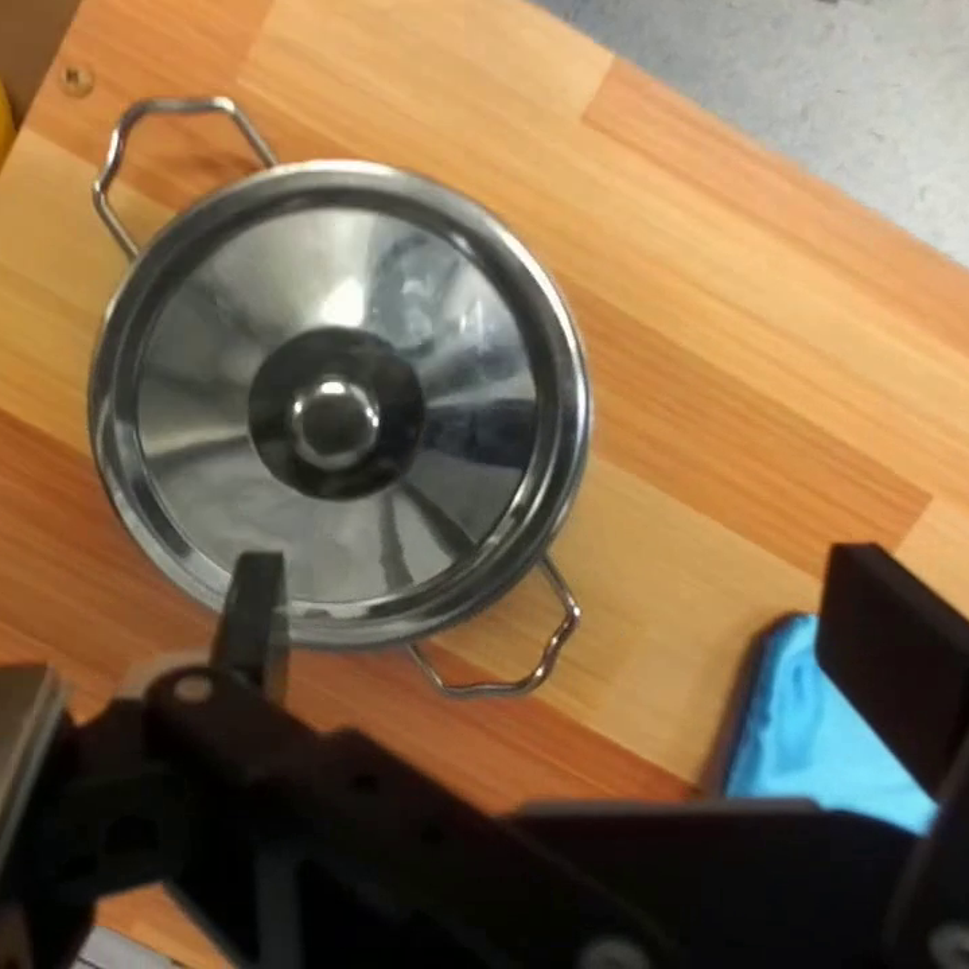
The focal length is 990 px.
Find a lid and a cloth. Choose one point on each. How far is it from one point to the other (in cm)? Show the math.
Lid: pixel (342, 395), depth ≈ 20.8 cm
Cloth: pixel (809, 751), depth ≈ 24.5 cm
Difference across the image ≈ 14.2 cm
Depth difference = 24.5 − 20.8 = 3.7 cm
Distance = √(difference across the image² + depth difference²) = √(14.2² + 3.7²) = 14.7 cm
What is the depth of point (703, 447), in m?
0.239
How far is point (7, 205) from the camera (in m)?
0.230
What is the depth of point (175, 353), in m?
0.205
